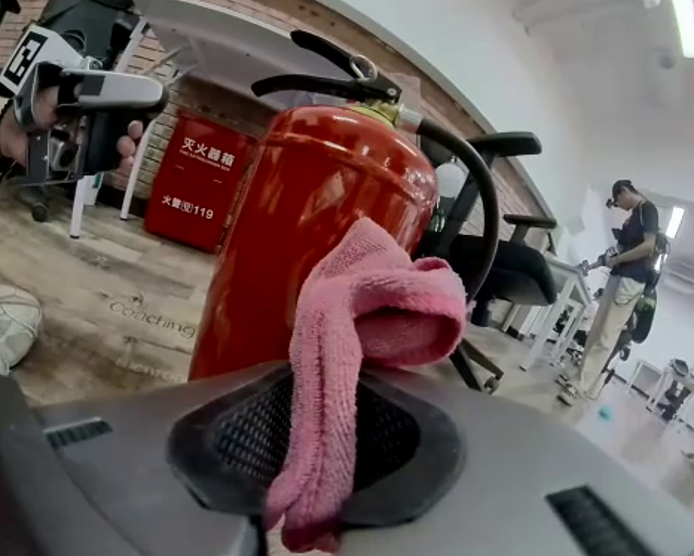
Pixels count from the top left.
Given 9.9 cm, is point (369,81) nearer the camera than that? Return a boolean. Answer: false
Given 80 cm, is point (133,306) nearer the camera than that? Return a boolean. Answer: true
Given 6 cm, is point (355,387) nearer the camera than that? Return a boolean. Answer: false
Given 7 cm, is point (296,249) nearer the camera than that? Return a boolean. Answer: false
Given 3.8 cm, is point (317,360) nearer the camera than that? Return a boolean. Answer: false
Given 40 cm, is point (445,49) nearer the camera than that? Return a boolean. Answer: false
